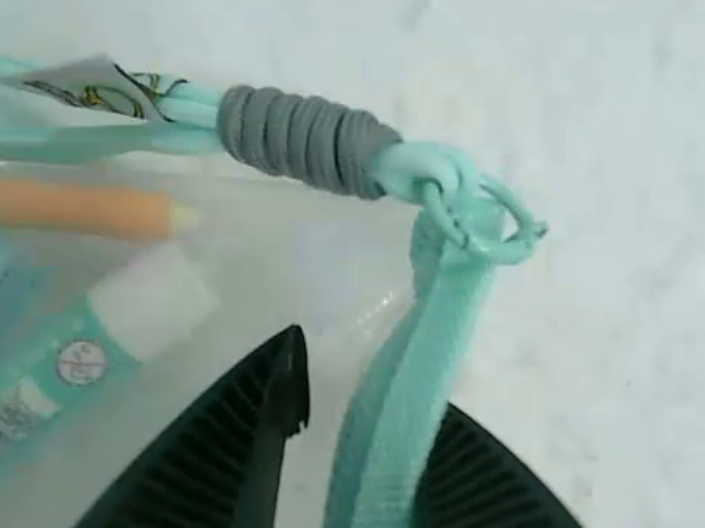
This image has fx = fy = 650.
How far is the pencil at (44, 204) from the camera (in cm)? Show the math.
Physical span ≈ 1.1 cm
Opposite edges: (42, 228), (47, 182)
Apparent span = √((47 - 42)² + (228 - 182)²) = 46 px
Distance from the camera = focal length · physical span / apparent span = 650 · 1.1 / 46 = 15.5 cm
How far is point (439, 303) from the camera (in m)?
0.111
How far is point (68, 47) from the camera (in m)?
0.172
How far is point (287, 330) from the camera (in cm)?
14.0
